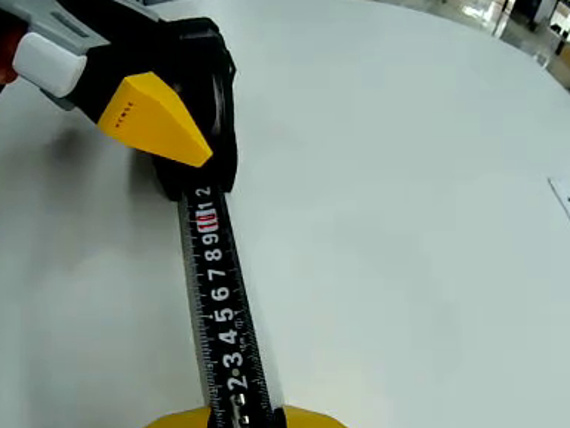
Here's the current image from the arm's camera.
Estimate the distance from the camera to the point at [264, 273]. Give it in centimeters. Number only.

15.6

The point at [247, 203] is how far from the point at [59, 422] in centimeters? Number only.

15.8

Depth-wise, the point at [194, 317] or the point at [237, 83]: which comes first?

point at [194, 317]

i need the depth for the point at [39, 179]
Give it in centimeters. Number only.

17.6

